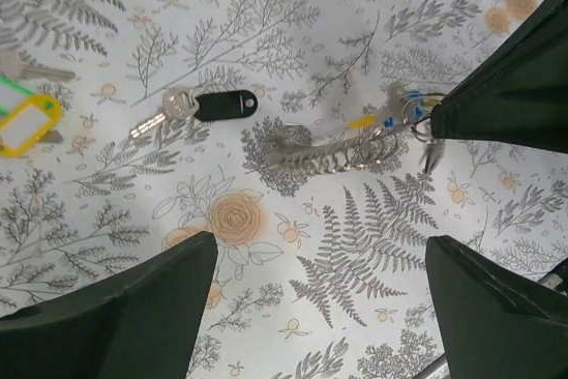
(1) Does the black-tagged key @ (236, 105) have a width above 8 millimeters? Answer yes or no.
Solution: Yes
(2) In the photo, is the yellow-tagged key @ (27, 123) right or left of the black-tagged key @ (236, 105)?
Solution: Left
